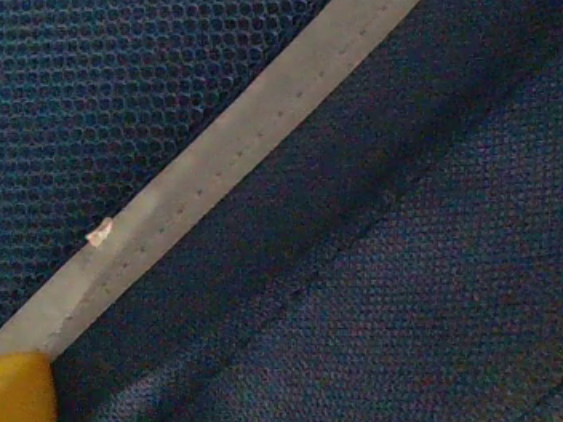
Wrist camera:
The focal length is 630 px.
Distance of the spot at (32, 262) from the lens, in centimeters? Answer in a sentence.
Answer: The distance from the camera to the spot at (32, 262) is 9.3 cm.
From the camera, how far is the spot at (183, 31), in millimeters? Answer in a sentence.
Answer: Measured from the camera, the spot at (183, 31) is 87 mm away.
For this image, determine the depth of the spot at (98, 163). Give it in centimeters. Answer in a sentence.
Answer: From where the picture was taken, the spot at (98, 163) is about 9.1 cm away.
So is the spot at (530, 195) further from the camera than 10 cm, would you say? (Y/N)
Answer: N
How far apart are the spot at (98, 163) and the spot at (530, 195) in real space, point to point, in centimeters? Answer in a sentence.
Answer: The distance separating the spot at (98, 163) and the spot at (530, 195) is roughly 6.0 cm.
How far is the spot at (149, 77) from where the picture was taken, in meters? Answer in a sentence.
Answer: Relative to the camera, the spot at (149, 77) sits at a depth of 0.089 m.
